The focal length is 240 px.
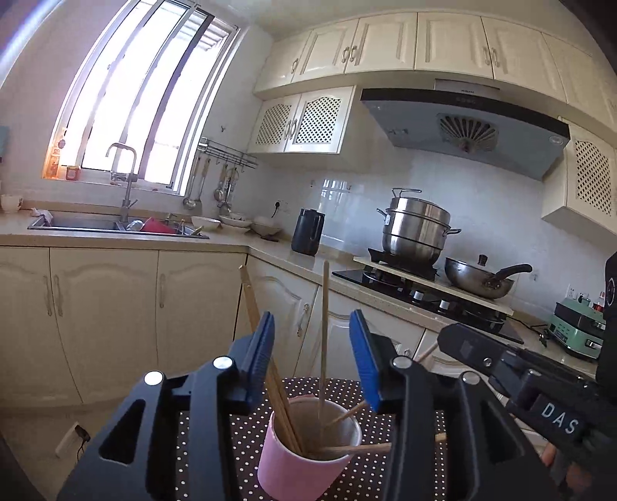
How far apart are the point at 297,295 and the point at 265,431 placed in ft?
2.17

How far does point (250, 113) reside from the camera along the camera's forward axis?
1411mm

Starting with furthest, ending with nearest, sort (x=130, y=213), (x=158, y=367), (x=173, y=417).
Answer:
(x=130, y=213) → (x=158, y=367) → (x=173, y=417)

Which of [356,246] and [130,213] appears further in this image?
[356,246]

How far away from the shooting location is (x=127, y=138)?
915 millimetres

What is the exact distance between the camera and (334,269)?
100.8 cm

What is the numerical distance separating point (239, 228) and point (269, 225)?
0.688ft

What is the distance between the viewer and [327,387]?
0.37 meters

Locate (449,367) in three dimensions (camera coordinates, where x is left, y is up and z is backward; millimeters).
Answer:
(-426, -335, -577)

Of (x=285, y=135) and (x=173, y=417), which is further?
(x=285, y=135)

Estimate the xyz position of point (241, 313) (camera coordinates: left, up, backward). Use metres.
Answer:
(0.336, -0.271, -1.101)

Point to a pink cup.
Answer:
[292,463]

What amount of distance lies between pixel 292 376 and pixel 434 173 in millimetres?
1248

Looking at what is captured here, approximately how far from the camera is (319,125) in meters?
1.17

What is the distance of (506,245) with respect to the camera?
886 mm

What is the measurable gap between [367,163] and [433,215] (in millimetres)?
656

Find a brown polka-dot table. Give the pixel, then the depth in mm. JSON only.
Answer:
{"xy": [246, 428], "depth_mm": 241}

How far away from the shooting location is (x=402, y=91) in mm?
711

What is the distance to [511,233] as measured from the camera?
34.17 inches
